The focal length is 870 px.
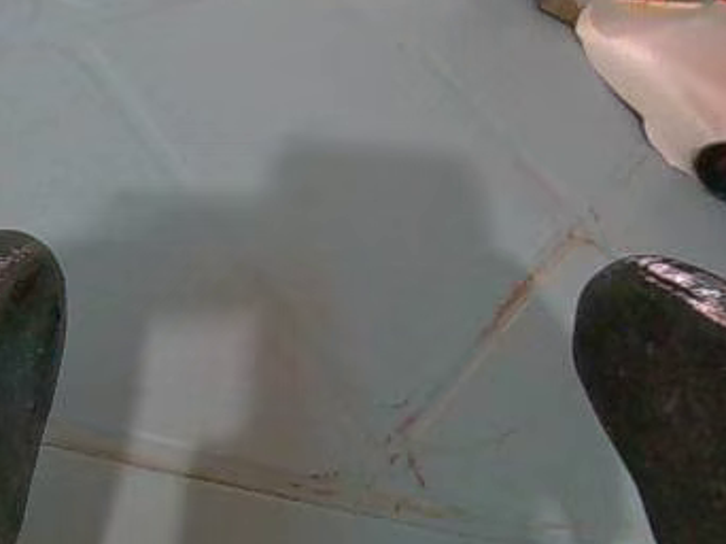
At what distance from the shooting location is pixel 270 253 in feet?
0.56

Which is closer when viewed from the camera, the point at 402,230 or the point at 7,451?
the point at 7,451

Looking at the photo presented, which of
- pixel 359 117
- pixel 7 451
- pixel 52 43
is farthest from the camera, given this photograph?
pixel 359 117

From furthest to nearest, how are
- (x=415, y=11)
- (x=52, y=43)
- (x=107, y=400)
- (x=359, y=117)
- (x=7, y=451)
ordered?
1. (x=415, y=11)
2. (x=359, y=117)
3. (x=52, y=43)
4. (x=107, y=400)
5. (x=7, y=451)

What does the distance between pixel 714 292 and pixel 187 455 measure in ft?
0.27

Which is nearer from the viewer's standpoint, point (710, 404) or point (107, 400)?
point (710, 404)

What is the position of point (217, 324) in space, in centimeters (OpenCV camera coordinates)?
(-2.6, 0.9, 15.5)

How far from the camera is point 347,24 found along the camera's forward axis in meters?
0.24

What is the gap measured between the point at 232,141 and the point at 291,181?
0.02 metres

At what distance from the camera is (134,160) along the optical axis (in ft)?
0.55

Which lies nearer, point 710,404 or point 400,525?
point 710,404

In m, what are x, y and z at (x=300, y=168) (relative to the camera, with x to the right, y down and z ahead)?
(-0.014, -0.023, 0.193)

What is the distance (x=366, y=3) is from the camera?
25.7 centimetres

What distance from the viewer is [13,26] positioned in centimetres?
17.3

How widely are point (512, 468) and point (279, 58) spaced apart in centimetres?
11.3

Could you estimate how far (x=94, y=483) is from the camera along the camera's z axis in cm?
12.5

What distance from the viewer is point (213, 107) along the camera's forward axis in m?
0.19

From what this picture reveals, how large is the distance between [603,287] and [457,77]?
0.17 m

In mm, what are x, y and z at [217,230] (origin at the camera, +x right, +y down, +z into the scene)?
(-29, -8, 168)

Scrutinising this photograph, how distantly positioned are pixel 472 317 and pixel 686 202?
0.402ft

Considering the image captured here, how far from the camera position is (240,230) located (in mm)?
172

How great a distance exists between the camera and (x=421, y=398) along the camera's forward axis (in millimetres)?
170

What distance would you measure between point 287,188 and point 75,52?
54mm
